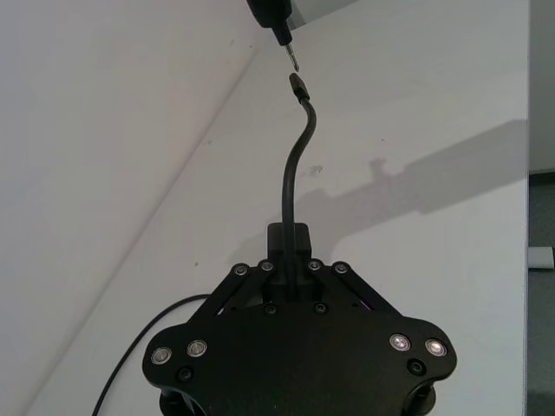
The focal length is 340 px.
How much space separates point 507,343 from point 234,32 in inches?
35.69

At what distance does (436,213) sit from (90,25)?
61.6 centimetres

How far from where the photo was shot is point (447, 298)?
0.271 meters

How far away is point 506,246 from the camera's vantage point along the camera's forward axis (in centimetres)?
27.6

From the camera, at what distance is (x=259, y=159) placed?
550mm

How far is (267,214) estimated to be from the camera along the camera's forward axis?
44.3 centimetres

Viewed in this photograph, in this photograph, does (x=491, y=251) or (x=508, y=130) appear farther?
(x=508, y=130)

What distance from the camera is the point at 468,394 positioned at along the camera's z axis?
0.224m

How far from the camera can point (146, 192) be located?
2.055ft

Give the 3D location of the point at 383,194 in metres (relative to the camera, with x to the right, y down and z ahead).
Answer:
(0.117, -0.016, 0.373)

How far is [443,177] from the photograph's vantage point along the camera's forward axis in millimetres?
351

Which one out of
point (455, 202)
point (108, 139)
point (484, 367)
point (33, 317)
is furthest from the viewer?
point (108, 139)

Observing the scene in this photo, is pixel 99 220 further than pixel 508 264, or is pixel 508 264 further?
pixel 99 220

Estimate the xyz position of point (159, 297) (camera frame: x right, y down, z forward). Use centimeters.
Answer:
(-15.2, 11.5, 44.4)

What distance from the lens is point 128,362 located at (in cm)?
39.5

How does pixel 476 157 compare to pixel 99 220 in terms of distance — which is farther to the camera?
pixel 99 220

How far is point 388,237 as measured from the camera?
334 mm

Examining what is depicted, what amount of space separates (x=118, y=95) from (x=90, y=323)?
38.5cm

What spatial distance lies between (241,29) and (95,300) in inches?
30.41

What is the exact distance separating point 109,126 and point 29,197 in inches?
7.15

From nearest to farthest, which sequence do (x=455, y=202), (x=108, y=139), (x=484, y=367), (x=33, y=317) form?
(x=484, y=367)
(x=455, y=202)
(x=33, y=317)
(x=108, y=139)

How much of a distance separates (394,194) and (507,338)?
0.564 ft

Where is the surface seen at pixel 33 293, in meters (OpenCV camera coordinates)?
(-0.321, 0.111, 0.445)
